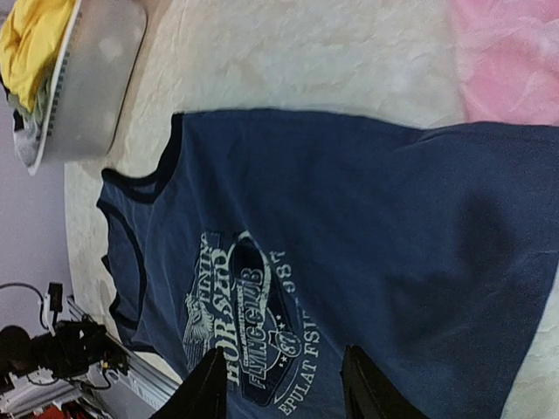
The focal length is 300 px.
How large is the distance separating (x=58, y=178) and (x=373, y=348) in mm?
769

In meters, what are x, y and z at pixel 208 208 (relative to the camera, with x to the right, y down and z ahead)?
(-0.087, 0.000, 0.349)

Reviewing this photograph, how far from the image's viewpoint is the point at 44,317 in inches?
15.53

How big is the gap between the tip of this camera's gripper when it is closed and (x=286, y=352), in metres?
0.26

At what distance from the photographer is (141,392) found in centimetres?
52.2

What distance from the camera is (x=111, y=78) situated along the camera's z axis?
39.0 centimetres

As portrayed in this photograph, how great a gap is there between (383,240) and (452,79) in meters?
0.16

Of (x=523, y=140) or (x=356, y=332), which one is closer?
(x=523, y=140)

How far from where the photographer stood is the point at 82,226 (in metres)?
0.56

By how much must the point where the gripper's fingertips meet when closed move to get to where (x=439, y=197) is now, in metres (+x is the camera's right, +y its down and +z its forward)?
(0.135, -0.062, 0.138)

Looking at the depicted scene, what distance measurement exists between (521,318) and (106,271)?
661mm

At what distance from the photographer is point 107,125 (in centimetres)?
43.3

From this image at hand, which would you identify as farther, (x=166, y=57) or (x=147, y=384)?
(x=147, y=384)

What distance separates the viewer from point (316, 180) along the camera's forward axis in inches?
11.33

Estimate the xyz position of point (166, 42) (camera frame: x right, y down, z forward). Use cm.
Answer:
(-17.5, -25.5, 38.5)

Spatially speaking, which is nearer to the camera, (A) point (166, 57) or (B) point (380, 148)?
(B) point (380, 148)

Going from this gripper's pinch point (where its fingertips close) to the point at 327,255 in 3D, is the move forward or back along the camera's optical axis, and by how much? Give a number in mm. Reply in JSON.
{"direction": "forward", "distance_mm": 196}

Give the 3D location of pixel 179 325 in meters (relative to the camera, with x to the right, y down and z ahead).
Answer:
(-0.151, 0.174, 0.404)

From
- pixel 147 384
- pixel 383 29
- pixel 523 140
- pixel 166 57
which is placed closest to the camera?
pixel 523 140

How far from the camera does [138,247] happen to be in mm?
444

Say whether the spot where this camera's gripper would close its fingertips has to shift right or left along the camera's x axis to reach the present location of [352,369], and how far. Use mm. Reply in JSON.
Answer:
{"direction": "right", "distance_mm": 21}

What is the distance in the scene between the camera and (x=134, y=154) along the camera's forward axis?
0.43 metres

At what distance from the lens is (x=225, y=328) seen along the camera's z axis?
36.7 cm

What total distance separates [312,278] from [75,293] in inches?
26.90

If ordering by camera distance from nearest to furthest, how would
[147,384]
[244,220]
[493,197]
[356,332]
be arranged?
[493,197] < [356,332] < [244,220] < [147,384]

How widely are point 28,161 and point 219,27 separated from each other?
0.34 m

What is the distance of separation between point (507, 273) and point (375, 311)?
0.13 metres
